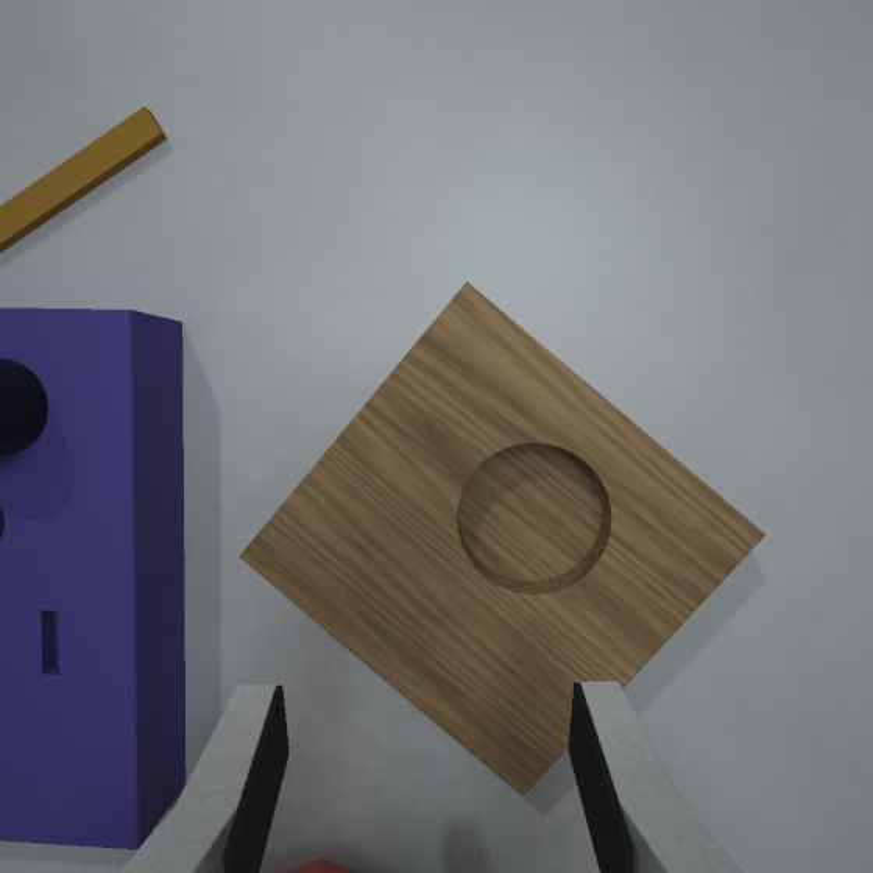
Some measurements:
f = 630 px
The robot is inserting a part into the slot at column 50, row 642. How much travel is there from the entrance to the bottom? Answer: 5 mm.
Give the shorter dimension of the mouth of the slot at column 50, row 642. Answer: 4 mm.
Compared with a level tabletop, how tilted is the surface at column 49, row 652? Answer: 84 degrees.
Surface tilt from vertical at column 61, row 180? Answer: 90 degrees.
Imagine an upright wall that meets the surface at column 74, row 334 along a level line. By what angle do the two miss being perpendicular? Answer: 0 degrees.
